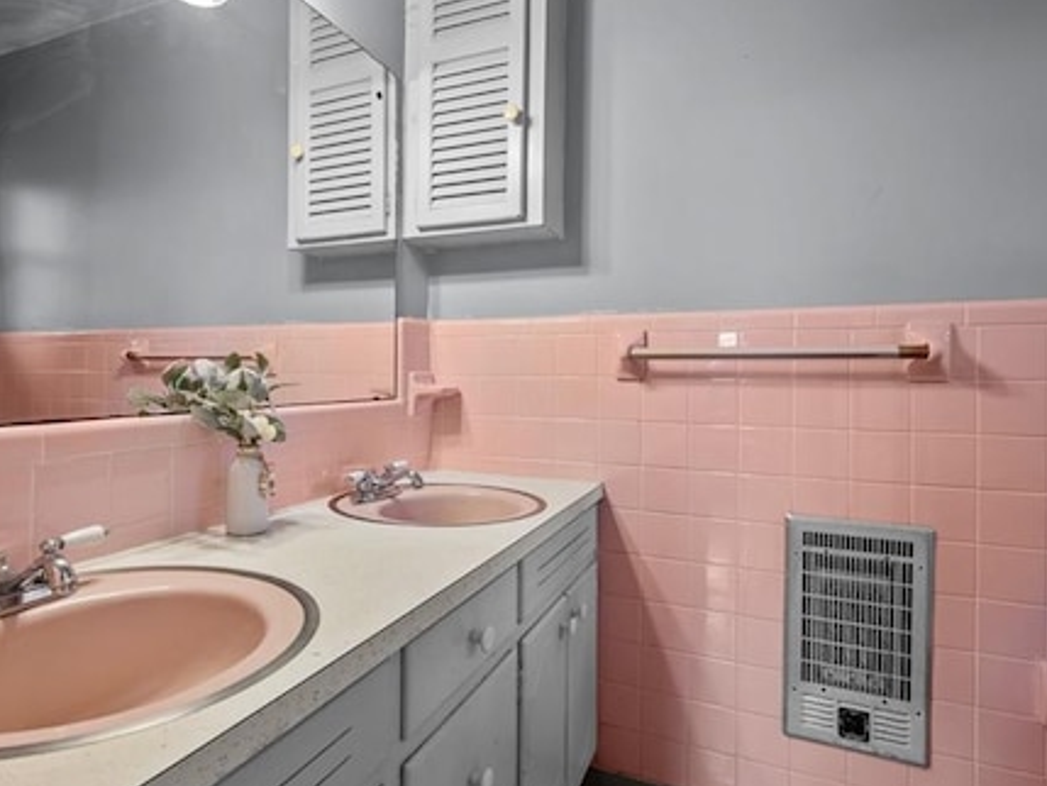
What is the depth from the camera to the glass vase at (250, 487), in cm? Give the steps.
Edges: (250, 448), (247, 537)
Real span across the view: about 14.8 cm
Span in the image = sqrt((250 - 247)^2 + (537 - 448)^2) = 89 px
Focal length: about 630 px
Distance from the camera = focal length * real span / span in the image = 630 * 14.8 / 89 = 104.8 cm
